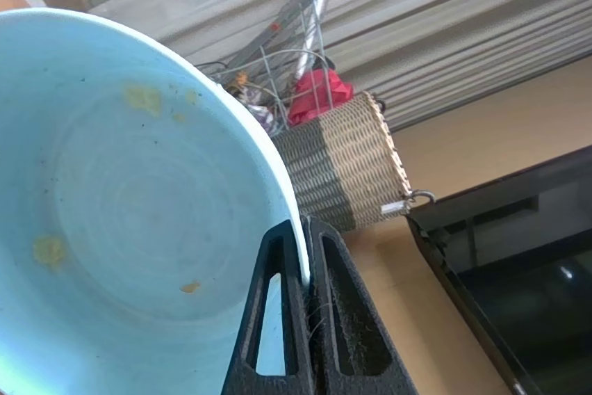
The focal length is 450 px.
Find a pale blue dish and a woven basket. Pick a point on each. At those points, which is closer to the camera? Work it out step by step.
Pale blue dish: pixel (87, 183), depth ~ 15.9 cm
Woven basket: pixel (354, 192), depth ~ 97.5 cm
Comparison: 15.9 < 97.5
Closer: pale blue dish
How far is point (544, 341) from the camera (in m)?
0.77
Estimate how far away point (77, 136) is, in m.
0.15
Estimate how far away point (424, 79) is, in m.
1.70
